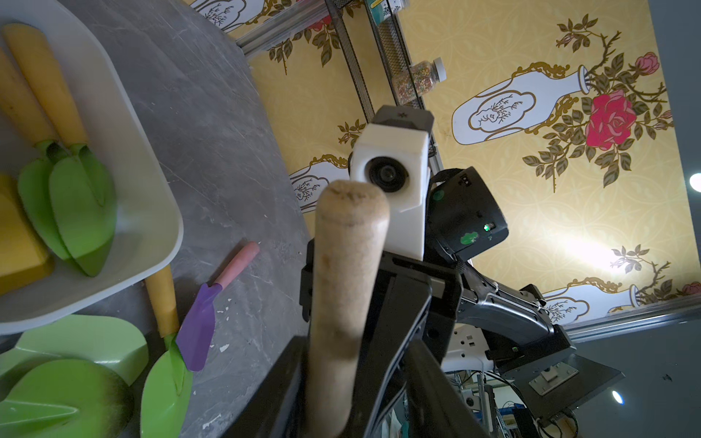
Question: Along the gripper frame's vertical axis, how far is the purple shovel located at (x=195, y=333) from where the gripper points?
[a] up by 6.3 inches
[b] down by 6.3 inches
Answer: b

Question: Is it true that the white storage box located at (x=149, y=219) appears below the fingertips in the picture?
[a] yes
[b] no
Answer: b

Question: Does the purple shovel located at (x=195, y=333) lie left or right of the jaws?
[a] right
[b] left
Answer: b

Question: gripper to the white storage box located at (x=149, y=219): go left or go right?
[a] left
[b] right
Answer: a

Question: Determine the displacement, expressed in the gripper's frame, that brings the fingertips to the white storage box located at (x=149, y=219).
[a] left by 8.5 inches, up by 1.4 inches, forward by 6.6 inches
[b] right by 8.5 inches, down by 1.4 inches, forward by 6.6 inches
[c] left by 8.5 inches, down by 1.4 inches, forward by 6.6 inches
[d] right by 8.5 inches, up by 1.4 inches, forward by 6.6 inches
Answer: c

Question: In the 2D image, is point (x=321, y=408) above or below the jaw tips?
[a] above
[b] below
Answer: b

